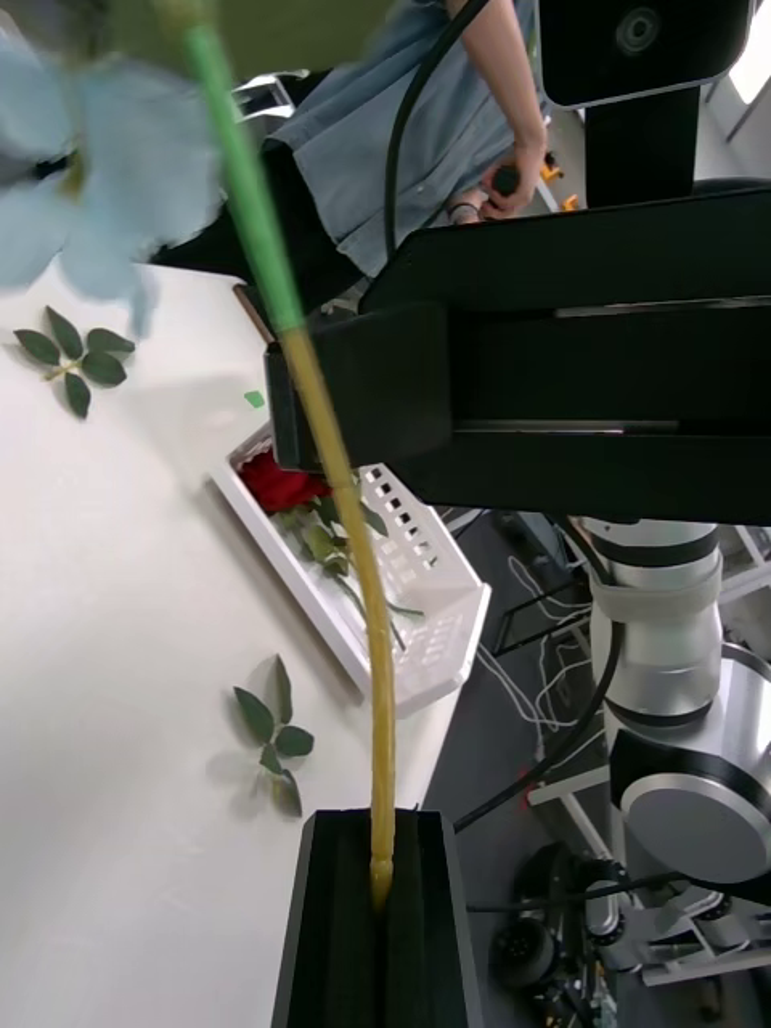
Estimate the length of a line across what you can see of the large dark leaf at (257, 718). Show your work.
True size ~ 5.1 cm
Endpoints: (243, 689), (269, 741)
Size in pixels = sqrt((269 - 243)**2 + (741 - 689)**2) = 58 px
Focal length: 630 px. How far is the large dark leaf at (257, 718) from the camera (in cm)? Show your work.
Depth = focal length * true size / size in pixels = 630 * 5.1 / 58 = 55.4 cm
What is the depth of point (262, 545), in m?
0.67
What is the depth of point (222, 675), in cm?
56.4
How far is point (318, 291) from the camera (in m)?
1.50
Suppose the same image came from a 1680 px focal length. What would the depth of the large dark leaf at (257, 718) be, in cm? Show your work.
Depth = focal length * true size / size in pixels = 1680 * 5.1 / 58 = 147.7 cm
